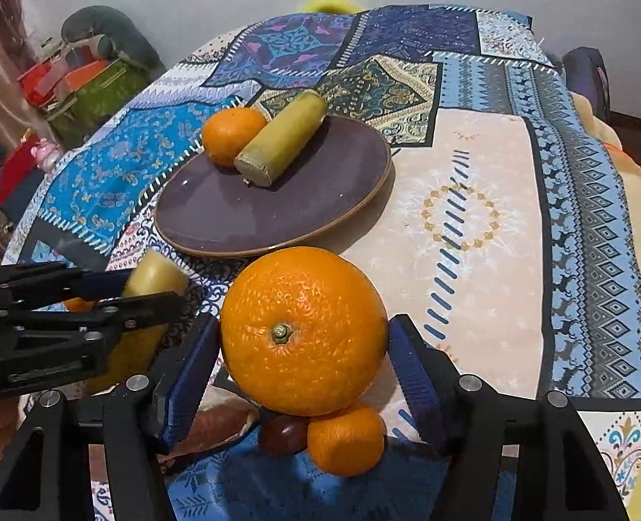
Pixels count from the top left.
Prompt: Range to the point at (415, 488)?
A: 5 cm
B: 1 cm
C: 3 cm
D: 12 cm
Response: D

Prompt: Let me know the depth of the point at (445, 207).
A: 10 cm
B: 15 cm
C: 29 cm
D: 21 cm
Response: D

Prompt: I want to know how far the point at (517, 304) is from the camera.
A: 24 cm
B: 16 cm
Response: B

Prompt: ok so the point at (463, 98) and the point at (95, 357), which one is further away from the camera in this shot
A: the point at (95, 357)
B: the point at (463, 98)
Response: B

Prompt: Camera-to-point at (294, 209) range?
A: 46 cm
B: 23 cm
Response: B

